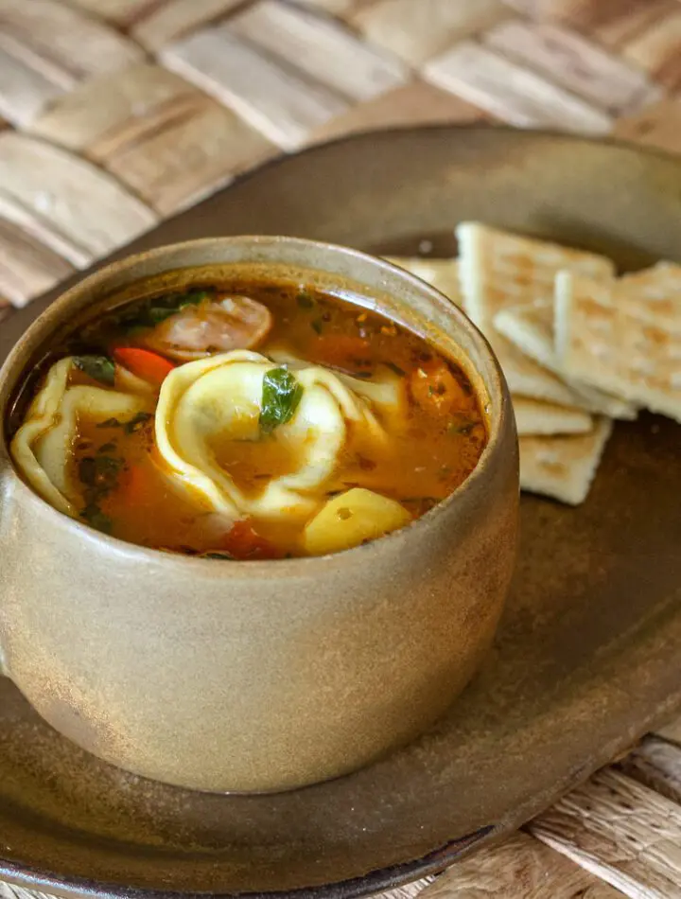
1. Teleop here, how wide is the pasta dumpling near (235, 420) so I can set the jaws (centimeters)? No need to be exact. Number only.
3
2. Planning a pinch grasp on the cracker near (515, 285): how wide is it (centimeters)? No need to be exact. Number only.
4
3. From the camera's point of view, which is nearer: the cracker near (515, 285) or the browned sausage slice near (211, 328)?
browned sausage slice
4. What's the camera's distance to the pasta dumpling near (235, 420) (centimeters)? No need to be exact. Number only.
33
